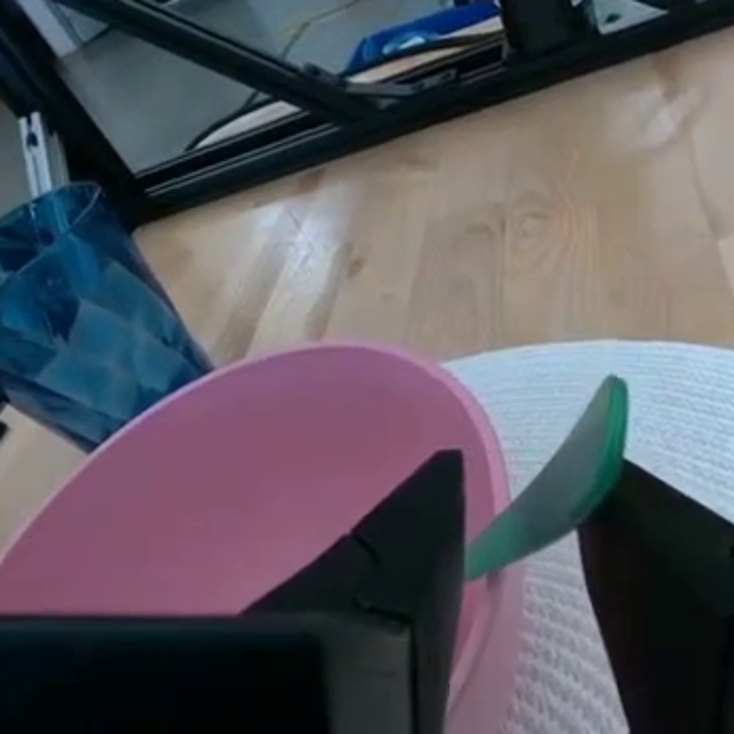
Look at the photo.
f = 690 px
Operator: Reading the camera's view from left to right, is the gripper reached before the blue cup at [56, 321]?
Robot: no
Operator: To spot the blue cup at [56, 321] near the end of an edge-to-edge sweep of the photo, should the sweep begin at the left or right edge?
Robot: right
